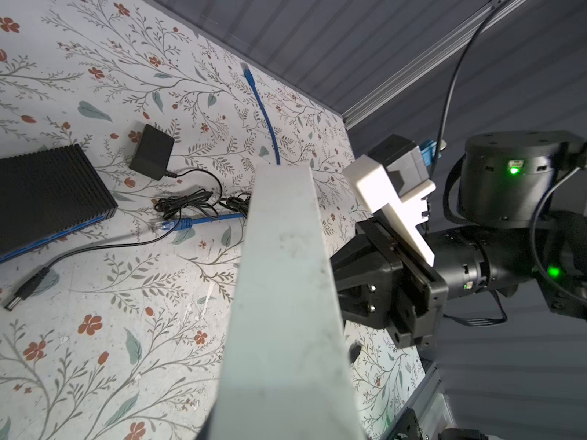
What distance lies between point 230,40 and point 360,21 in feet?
0.953

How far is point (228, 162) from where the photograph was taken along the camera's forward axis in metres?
0.389

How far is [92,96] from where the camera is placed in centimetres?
27.0

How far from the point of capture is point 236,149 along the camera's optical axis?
1.346 ft

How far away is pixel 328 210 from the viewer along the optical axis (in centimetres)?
55.6

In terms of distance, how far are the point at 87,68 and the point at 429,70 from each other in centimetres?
78.6

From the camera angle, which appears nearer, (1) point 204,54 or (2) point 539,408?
(1) point 204,54

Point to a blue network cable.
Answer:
(266, 114)

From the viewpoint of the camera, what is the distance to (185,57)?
15.49 inches

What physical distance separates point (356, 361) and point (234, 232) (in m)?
0.313

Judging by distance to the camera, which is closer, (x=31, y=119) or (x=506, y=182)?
(x=506, y=182)

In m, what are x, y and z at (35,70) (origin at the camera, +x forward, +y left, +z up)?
(0.237, 0.265, 0.144)

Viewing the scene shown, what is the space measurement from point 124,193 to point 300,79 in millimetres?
561

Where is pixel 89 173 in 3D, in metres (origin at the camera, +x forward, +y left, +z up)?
(0.219, 0.192, 0.041)

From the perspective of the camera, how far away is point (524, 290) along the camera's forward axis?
57.6 cm

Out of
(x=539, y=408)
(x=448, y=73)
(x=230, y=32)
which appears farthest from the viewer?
(x=448, y=73)

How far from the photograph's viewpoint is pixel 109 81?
0.289 m

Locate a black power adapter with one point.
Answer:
(152, 156)

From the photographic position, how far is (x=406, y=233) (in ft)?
0.616
